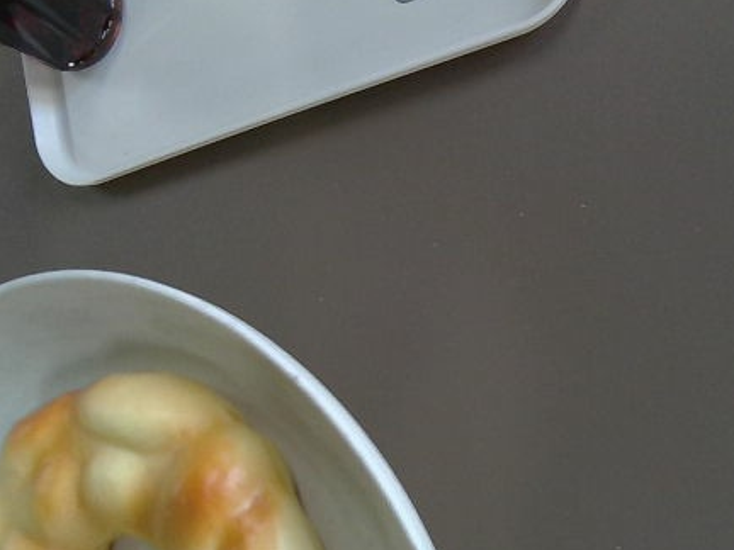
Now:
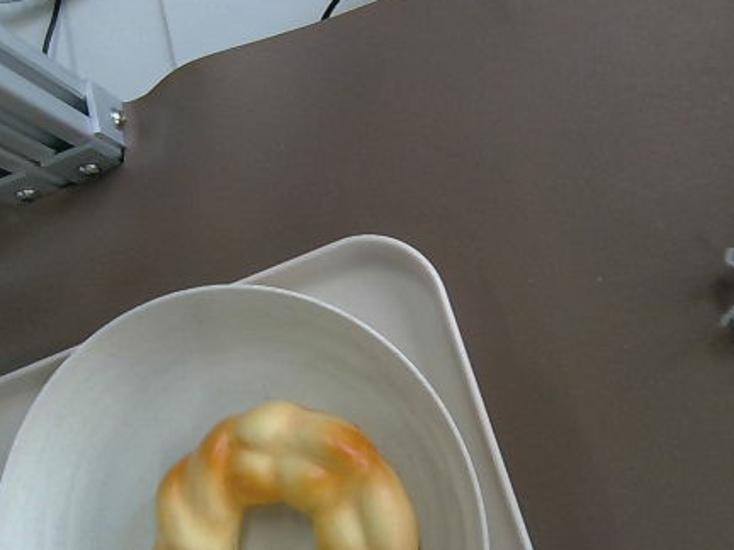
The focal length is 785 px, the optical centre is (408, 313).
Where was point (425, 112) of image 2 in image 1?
out of view
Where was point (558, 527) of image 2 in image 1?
out of view
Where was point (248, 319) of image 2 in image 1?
out of view
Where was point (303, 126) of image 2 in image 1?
out of view
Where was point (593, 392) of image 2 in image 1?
out of view
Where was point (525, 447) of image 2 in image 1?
out of view
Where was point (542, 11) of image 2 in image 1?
out of view
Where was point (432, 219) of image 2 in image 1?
out of view
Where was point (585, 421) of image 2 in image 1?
out of view
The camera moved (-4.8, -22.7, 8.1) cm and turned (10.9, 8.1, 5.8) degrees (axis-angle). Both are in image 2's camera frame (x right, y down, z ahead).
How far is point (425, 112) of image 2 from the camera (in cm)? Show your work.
In image 1: out of view, so can't triangulate
Depth ≈ 32.9 cm
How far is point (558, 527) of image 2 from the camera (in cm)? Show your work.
In image 1: out of view, so can't triangulate
Depth ≈ 29.2 cm
